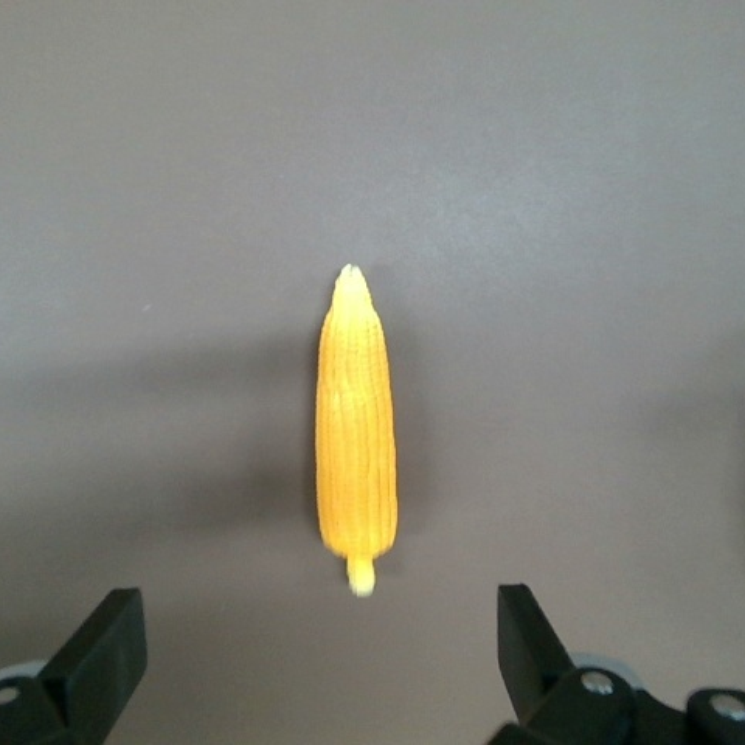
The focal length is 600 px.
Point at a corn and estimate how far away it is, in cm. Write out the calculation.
Position in the image: (356, 449)
Edges: (349, 266), (359, 594)
Size in the image = sqrt((359 - 349)**2 + (594 - 266)**2) = 328 px
Physical size ~ 20.9 cm
Depth = focal length * physical size / size in the image = 600 * 20.9 / 328 = 38.2 cm
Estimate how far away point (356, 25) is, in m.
0.355
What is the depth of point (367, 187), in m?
0.371
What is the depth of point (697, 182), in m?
0.367
